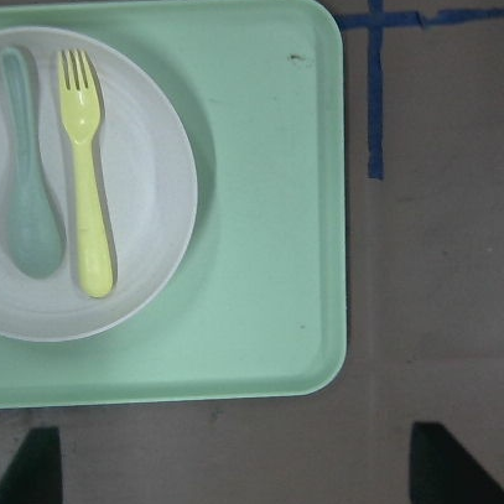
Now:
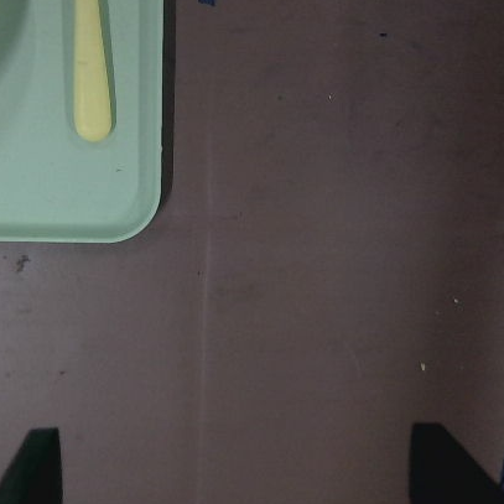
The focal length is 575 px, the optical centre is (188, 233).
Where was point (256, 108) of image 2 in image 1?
[424, 264]
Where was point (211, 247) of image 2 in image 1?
[388, 390]
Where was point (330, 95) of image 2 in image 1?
[489, 248]
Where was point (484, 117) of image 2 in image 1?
out of view
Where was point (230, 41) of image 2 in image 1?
[398, 210]
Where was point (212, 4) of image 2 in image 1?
[380, 178]
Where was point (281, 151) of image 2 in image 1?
[449, 300]
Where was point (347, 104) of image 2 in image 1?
out of view
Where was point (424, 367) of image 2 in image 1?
out of view
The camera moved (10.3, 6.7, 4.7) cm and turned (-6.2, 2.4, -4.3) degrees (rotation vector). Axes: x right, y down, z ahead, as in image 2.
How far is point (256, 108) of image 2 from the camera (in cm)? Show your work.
Same point in image 1: (424, 264)
Lens distortion: small
Corrected for the turn = (424, 264) rotated by (6.2, -2.4, 4.3) degrees = (395, 218)
Parallax in x = 395 - 256 = 139 px
Pixels from centre = 395 - 188 = 207 px
Depth = (focal length * move right - pixels from centre * move ahead) / parallax = (575 * 10.3 - 207 * 4.7) / 139 = (5922.5 - 972.9) / 139 = 4949.6 / 139 = 35.6 cm
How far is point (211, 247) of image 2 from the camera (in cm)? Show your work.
Same point in image 1: (388, 390)
Lens distortion: small
Corrected for the turn = (388, 390) rotated by (6.2, -2.4, 4.3) degrees = (347, 336)
Parallax in x = 347 - 211 = 136 px
Pixels from centre = 347 - 188 = 159 px
Depth = (focal length * move right - pixels from centre * move ahead) / parallax = (575 * 10.3 - 159 * 4.7) / 136 = (5922.5 - 747.3) / 136 = 5175.2 / 136 = 38.1 cm
